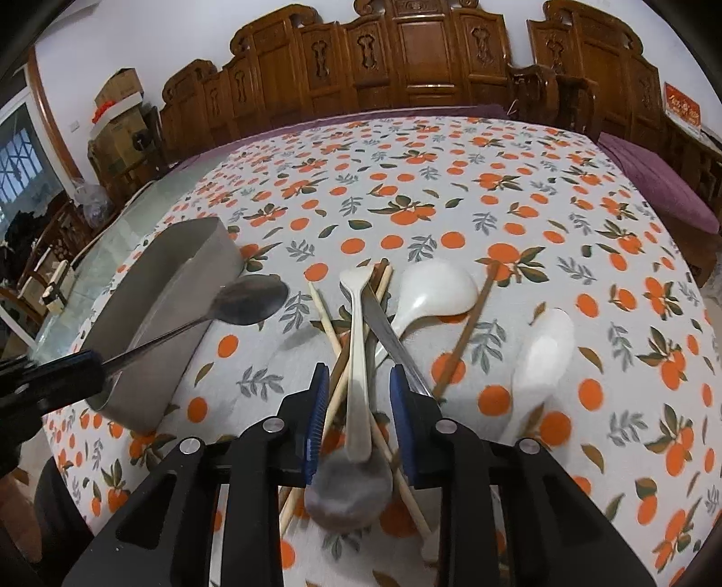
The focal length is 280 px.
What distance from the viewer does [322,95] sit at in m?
1.005

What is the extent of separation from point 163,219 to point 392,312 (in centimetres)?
52.6

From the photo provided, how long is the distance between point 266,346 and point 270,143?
569 millimetres

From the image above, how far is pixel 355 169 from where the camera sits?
348mm

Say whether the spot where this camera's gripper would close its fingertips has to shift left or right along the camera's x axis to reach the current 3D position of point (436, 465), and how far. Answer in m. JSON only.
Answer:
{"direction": "right", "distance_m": 0.021}

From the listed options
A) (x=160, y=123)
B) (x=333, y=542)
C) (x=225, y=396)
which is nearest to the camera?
(x=333, y=542)

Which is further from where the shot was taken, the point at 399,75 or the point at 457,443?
the point at 399,75

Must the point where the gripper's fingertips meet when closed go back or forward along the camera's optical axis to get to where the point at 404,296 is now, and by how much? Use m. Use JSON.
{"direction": "forward", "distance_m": 0.048}

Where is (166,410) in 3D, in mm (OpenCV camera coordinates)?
(-158, 87, 176)

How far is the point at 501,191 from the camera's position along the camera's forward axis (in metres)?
0.258

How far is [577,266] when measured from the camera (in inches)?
7.04

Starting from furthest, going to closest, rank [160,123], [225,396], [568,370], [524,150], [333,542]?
[160,123] > [524,150] > [225,396] > [568,370] > [333,542]

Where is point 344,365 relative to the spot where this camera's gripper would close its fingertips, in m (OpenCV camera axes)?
(-0.010, 0.001, 0.037)

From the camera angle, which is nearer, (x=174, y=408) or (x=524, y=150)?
(x=174, y=408)

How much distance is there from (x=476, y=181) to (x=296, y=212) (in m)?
0.214

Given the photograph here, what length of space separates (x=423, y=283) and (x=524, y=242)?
0.372 feet

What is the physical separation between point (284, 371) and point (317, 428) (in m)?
0.103

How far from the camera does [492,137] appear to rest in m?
0.362

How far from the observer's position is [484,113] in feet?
2.483

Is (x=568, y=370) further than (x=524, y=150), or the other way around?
(x=524, y=150)

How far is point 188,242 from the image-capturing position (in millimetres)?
279

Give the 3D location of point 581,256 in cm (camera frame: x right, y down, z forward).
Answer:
(19.5, -4.2, 18.4)

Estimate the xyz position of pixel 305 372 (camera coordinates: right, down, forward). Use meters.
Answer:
(-0.035, 0.044, 0.177)

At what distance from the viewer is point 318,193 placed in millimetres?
323

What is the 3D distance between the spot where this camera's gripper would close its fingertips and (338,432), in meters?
0.043

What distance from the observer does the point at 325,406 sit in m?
0.102

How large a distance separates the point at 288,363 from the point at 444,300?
0.112 meters
